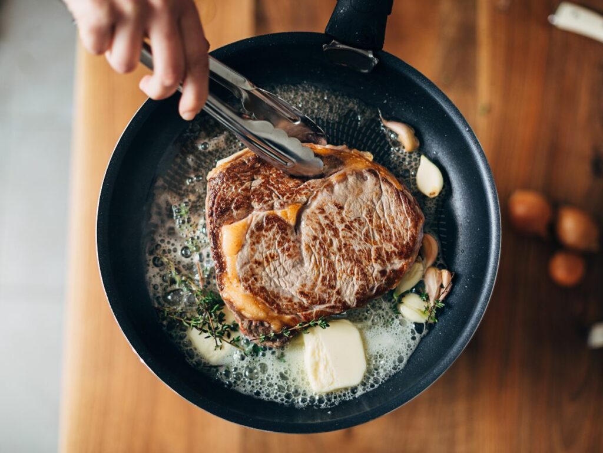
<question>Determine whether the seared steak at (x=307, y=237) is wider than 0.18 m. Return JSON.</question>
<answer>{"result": false}</answer>
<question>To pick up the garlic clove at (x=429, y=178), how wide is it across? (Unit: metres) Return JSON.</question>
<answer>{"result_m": 0.019}</answer>
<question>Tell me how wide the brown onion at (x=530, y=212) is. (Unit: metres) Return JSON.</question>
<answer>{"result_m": 0.042}</answer>
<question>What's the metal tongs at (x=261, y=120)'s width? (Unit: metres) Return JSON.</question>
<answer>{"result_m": 0.038}</answer>
